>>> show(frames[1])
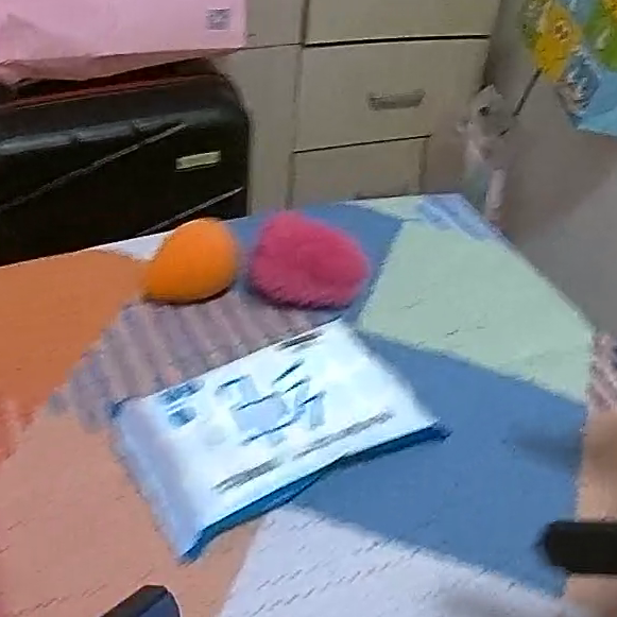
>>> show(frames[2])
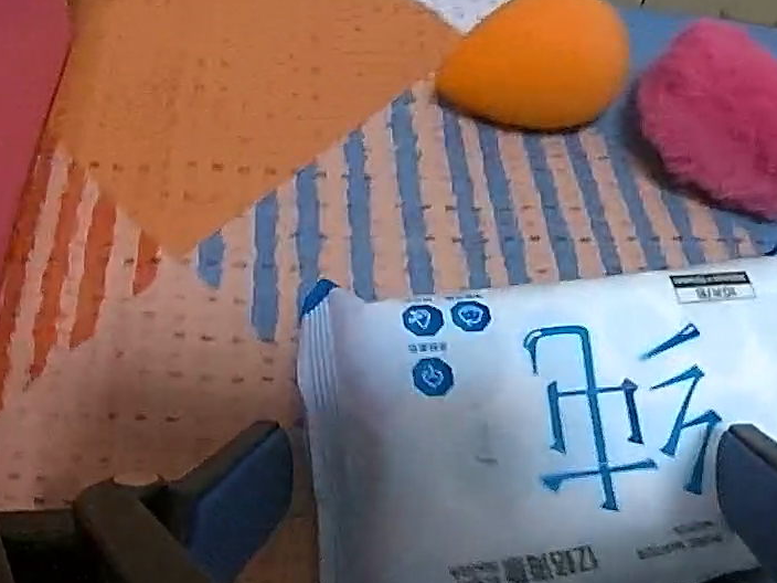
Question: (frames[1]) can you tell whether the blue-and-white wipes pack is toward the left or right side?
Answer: Left

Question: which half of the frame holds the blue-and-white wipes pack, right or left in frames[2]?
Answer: Right

